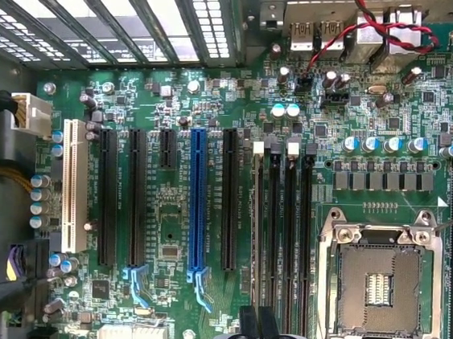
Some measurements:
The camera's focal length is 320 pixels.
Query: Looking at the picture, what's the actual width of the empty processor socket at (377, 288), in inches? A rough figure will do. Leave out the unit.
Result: 2
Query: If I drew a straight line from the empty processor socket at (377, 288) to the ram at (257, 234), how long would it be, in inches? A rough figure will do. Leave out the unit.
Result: 3
